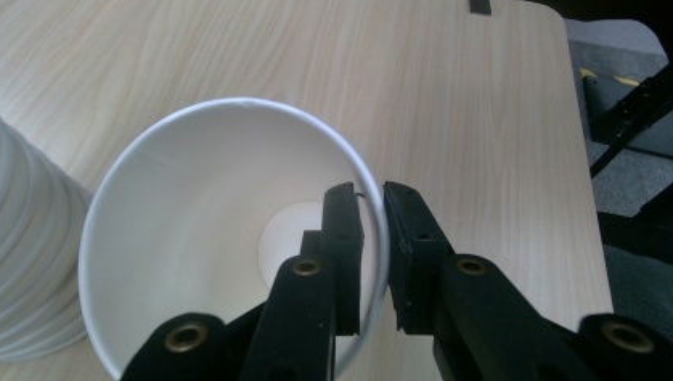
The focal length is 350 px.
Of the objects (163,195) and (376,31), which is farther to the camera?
(376,31)

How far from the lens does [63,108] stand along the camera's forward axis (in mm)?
248

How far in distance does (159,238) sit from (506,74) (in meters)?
0.30

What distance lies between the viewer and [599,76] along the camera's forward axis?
51.55 inches

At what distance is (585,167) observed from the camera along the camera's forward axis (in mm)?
260

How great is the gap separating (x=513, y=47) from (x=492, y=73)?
4.5cm

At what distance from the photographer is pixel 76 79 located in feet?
0.86

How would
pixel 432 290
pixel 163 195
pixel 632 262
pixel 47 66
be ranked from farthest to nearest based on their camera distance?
pixel 632 262, pixel 47 66, pixel 163 195, pixel 432 290

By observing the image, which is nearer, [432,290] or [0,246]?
[432,290]

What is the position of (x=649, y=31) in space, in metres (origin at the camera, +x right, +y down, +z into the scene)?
(1.346, -0.684, 1.492)

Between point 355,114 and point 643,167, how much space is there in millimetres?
1334

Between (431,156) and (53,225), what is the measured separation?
0.22 metres

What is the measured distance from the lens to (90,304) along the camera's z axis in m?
0.09

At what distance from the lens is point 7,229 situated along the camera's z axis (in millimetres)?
118

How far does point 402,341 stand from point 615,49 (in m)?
1.79

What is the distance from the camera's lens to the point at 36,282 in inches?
5.37

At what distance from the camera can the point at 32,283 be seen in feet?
0.44

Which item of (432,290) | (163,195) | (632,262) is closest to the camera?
(432,290)

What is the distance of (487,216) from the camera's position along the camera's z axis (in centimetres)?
23.3

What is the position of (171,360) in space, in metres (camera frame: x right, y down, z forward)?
(-0.025, 0.026, 0.052)

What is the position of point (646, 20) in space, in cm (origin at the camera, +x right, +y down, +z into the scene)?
(107.7, -59.2, 120.7)

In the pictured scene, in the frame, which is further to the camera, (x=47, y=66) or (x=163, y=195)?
(x=47, y=66)

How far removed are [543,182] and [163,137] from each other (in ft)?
0.82
